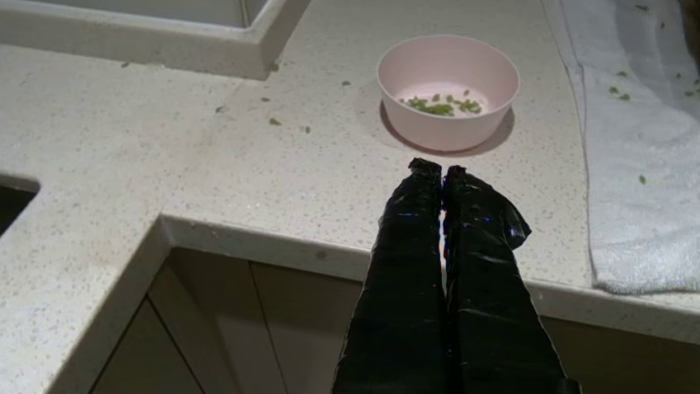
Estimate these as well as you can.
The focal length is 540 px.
(1) How much distance lies between the bowl at (x=448, y=91) and the spot at pixel (x=663, y=329), point to point? A rough figure will do.
Solution: A straight line from the bowl at (x=448, y=91) to the spot at pixel (x=663, y=329) would be 27 cm long.
(2) The spot at pixel (x=427, y=122) vs the spot at pixel (x=86, y=10): is the first one nearer the camera? Write 1 for yes and 0 for no.
Solution: 1
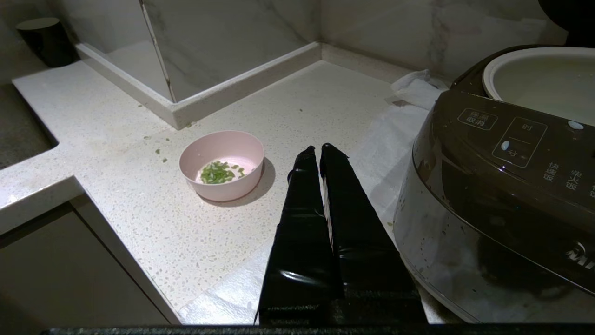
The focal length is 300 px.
(3) How much distance lies between the bowl at (x=223, y=170) and the spot at pixel (x=447, y=94), point to point? A rough figure will do.
Solution: A straight line from the bowl at (x=223, y=170) to the spot at pixel (x=447, y=94) would be 33 cm long.
(4) The cooker at (x=488, y=186) vs the bowl at (x=223, y=170): is the first one nearer the camera? Write 1 for yes and 0 for no.
Solution: 1
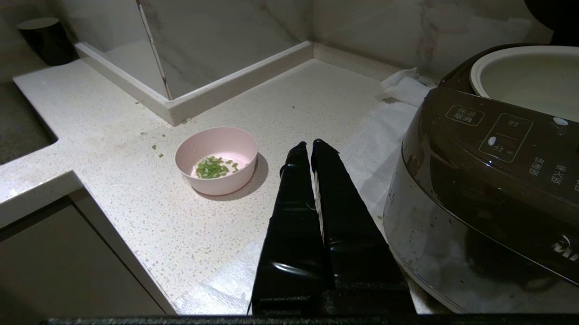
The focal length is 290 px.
(5) How much distance lies between the spot at pixel (x=140, y=160) and the bowl at (x=217, y=160), point to point? A rough figure will do.
Solution: A straight line from the spot at pixel (x=140, y=160) to the bowl at (x=217, y=160) would be 13 cm long.
(6) The white pot at (x=524, y=76) vs the dark rice cooker at (x=488, y=180): is the first one nearer the camera? Write 1 for yes and 0 for no.
Solution: 0
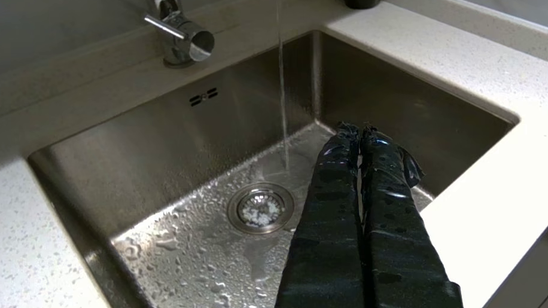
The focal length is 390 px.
(7) How much distance lies between the sink at (x=131, y=203) and the spot at pixel (x=150, y=249), point to point? A rough figure will do.
Solution: A straight line from the sink at (x=131, y=203) to the spot at pixel (x=150, y=249) would be 8 cm long.
(8) The spot at pixel (x=378, y=20) vs the spot at pixel (x=246, y=268): is the first one nearer the camera? Write 1 for yes and 0 for no.
Solution: 0
